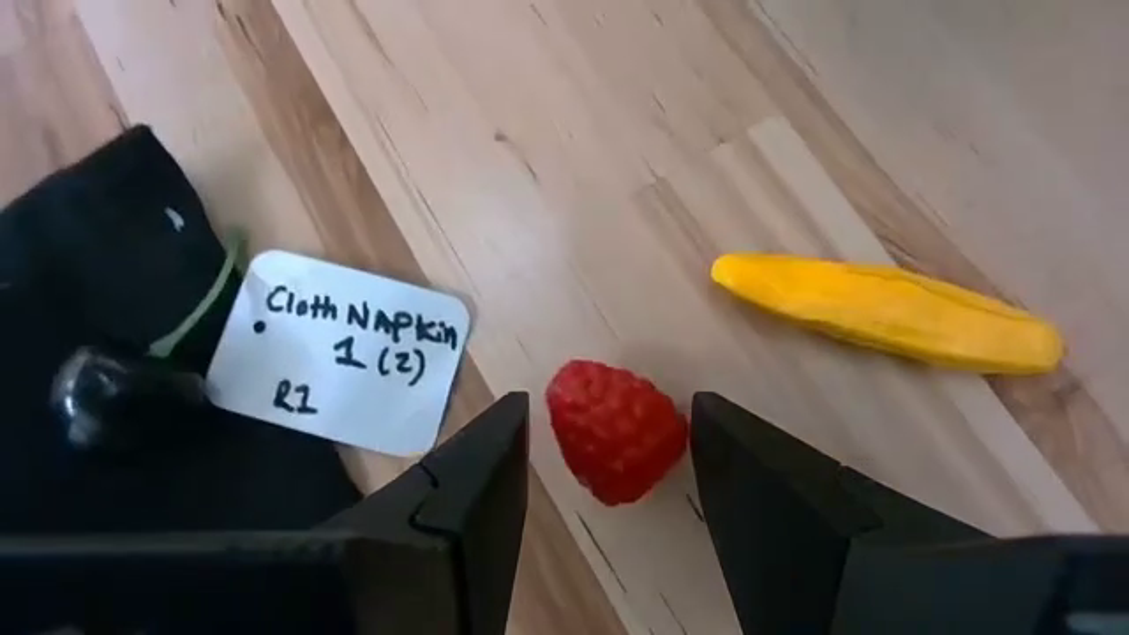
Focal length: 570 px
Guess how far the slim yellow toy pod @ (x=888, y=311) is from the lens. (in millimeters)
107 millimeters
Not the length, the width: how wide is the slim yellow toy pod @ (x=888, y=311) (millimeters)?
16 millimeters
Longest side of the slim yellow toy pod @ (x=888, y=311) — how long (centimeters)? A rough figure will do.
7 centimeters
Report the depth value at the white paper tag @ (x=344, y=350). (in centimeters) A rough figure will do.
12 centimeters
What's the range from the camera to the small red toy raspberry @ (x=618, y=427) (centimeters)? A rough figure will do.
10 centimeters
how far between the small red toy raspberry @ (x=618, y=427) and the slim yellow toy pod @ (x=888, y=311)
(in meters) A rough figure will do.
0.06 meters
